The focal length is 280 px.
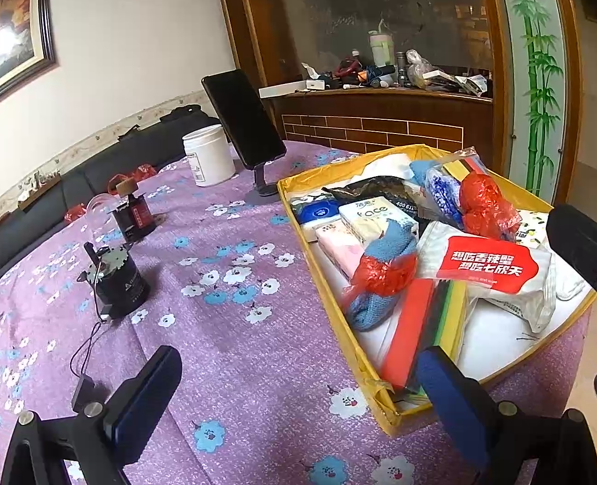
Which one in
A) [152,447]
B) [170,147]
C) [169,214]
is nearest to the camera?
[152,447]

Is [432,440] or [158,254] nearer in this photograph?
[432,440]

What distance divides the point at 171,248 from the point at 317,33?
4.716ft

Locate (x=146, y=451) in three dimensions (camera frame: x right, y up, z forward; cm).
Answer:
(-10.4, -13.8, 13.0)

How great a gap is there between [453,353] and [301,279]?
0.501 ft

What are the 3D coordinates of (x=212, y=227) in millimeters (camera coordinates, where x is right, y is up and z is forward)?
(-114, 21, 364)

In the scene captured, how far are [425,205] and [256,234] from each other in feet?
0.656

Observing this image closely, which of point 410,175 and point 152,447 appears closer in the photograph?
point 152,447

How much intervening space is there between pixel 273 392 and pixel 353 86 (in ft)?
3.835

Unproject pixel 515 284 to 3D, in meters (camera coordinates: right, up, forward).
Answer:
(0.138, -0.023, 0.139)

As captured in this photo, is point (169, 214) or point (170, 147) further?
point (170, 147)

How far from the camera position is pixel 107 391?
0.174 m

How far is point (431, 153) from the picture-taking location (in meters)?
0.360

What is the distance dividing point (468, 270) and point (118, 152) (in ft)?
5.541

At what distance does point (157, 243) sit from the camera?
1.209 feet

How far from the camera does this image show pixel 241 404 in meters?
0.160

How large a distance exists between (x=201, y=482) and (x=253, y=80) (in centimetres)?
186.7

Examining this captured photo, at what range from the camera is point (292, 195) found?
363 millimetres

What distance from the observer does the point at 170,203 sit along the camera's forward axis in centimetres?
48.7

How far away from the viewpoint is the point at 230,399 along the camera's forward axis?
16.4 cm

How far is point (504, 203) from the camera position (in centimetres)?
17.0

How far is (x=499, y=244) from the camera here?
0.534 feet

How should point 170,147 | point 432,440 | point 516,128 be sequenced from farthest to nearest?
point 170,147 > point 516,128 > point 432,440
